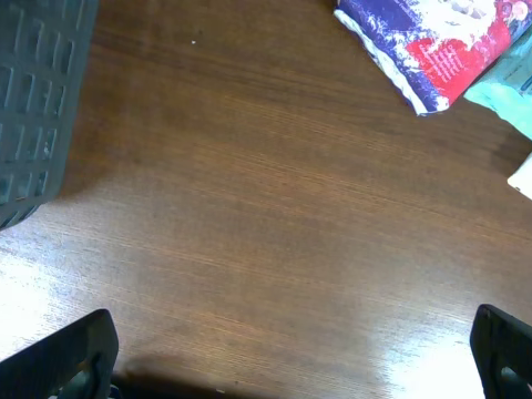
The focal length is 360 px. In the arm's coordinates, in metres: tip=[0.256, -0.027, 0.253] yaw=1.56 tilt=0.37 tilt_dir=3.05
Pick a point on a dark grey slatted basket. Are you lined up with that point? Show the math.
Dark grey slatted basket: pixel (13, 40)
Spot straight below the gripper: (287, 212)
Error right in the image ~ -0.176 m
Error up in the image ~ 0.123 m
Image right, in the arm's axes = (cos(yaw), sin(yaw)) = (cos(1.56), sin(1.56)) = (0.011, 1.000)
Image up, in the arm's axes = (-sin(yaw), cos(yaw)) = (-1.000, 0.011)
Move = error right * image right + error up * image up = -0.176 * (0.011, 1.000) + 0.123 * (-1.000, 0.011) = (-0.125, -0.175) m
Goal = tip + move = (0.256, -0.027) + (-0.125, -0.175) = (0.131, -0.202) m
Length of the move = sqrt((-0.125)**2 + (-0.175)**2) = 0.215 m
Lined up (within 0.02 m)? 0.215 >= 0.02, so no
